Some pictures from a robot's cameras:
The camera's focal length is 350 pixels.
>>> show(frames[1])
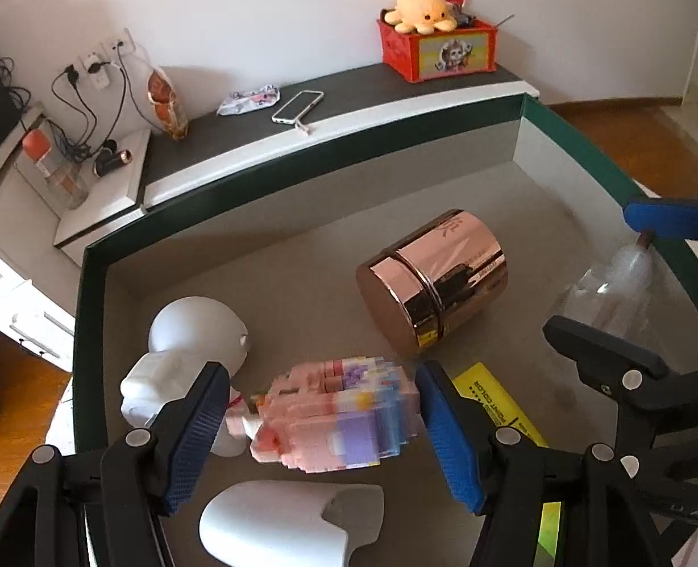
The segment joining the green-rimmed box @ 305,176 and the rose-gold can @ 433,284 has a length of 8.9 cm.
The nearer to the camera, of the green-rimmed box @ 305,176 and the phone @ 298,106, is the green-rimmed box.
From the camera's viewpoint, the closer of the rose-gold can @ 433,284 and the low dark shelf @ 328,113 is the rose-gold can.
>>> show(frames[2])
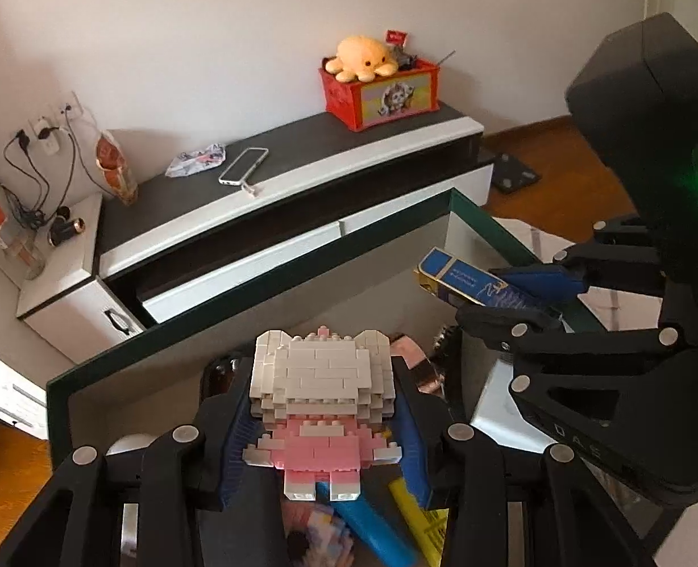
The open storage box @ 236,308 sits 18.0 cm from the camera.
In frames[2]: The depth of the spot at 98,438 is 15.6 cm.
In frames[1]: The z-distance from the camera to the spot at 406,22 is 76.1 cm.
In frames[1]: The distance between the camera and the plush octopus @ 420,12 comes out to 72.6 cm.
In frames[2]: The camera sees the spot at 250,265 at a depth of 89.5 cm.
